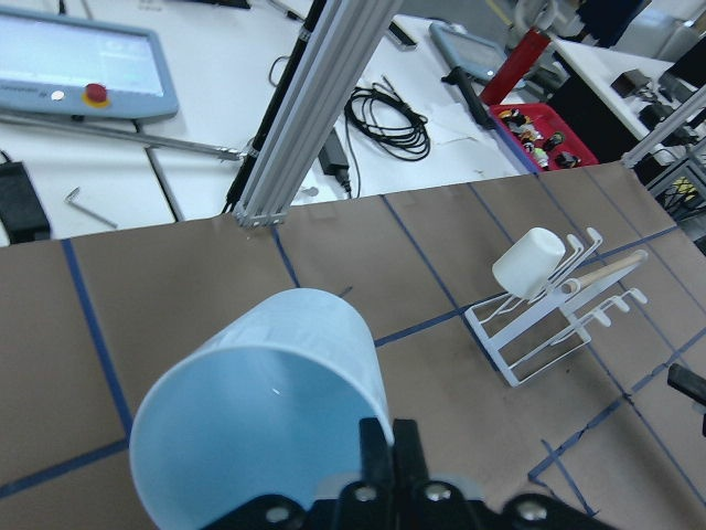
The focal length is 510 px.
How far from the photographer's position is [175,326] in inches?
21.90

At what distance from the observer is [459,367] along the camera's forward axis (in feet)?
2.381

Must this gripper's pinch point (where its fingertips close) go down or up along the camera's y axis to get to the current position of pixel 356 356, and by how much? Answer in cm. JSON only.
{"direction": "up", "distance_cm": 2.9}

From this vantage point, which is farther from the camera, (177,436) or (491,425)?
(491,425)

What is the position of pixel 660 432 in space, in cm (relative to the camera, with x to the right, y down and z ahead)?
(49.5, 26.8, 82.9)

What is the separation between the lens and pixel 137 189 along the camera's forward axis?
0.765 metres

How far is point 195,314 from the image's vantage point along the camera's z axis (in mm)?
577

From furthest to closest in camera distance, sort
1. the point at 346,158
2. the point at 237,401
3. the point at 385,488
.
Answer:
1. the point at 346,158
2. the point at 237,401
3. the point at 385,488

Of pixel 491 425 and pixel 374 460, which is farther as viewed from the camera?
pixel 491 425

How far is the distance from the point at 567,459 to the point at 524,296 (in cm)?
23.5

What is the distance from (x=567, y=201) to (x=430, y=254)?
514mm

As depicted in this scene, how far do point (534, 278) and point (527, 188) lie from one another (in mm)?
487

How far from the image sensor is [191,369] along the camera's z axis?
171mm

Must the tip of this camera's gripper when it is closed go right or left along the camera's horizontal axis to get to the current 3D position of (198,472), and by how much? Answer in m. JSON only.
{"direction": "left", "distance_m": 0.068}

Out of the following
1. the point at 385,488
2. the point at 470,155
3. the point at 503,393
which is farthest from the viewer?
the point at 470,155

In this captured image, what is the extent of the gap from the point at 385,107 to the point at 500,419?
35.09 inches

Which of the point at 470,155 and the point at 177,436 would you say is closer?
the point at 177,436

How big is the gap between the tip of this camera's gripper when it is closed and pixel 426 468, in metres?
0.034

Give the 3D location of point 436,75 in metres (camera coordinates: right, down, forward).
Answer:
(0.249, -0.593, 1.586)

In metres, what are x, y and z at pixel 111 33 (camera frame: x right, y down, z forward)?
(-0.453, -0.433, 0.947)

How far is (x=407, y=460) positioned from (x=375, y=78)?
1.382 metres

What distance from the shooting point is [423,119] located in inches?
52.83

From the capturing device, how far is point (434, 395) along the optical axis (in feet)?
2.215

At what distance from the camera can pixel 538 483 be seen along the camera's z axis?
0.663 m

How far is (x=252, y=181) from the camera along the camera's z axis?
2.080 ft

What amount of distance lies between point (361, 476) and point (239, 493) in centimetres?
7.8

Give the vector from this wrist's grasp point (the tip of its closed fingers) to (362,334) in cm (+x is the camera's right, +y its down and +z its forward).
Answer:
(-1.0, -3.2, 3.4)
